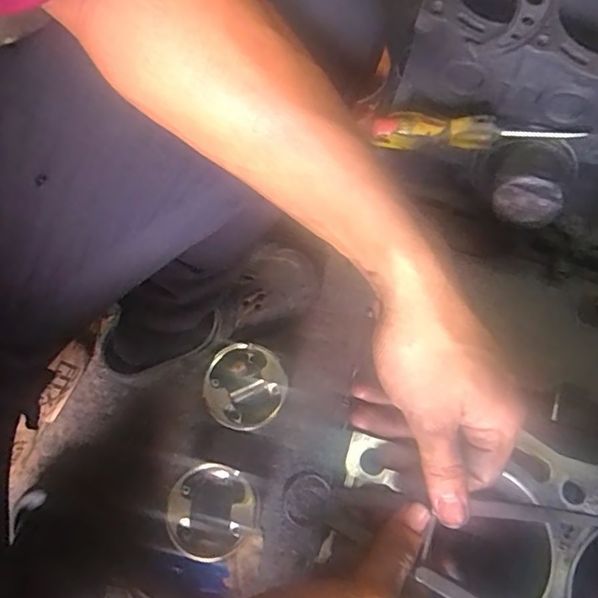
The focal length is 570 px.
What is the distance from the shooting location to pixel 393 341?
0.895 ft

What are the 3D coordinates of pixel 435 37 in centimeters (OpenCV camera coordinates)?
(12.0, -23.0, 49.7)

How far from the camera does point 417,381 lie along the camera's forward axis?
0.27m

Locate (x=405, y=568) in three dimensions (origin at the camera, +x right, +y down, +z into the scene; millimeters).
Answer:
(52, 132, 276)

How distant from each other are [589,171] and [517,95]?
0.11 metres

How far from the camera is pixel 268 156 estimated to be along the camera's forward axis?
284mm

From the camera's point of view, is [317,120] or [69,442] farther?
[69,442]

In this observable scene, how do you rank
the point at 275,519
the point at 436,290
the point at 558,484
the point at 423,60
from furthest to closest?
1. the point at 275,519
2. the point at 423,60
3. the point at 558,484
4. the point at 436,290

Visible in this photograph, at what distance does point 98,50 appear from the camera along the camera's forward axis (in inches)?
11.52

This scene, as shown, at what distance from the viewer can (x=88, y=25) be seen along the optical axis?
0.28 meters

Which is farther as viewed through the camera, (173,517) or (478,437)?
(173,517)

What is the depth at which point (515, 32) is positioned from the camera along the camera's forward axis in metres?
0.47

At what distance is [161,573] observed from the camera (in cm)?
60.9

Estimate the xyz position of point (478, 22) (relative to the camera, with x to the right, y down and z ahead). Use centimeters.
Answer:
(15.4, -23.7, 48.4)

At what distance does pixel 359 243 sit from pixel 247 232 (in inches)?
8.59

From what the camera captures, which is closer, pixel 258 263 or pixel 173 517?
pixel 173 517

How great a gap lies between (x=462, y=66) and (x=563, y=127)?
4.51 inches

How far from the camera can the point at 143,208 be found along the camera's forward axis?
378 mm

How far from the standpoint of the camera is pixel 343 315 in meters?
0.69

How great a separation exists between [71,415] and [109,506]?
4.57 inches

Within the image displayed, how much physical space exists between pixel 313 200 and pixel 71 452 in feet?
1.70

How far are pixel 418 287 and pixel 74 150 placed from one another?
0.782ft

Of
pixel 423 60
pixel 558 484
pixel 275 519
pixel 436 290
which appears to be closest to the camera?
pixel 436 290
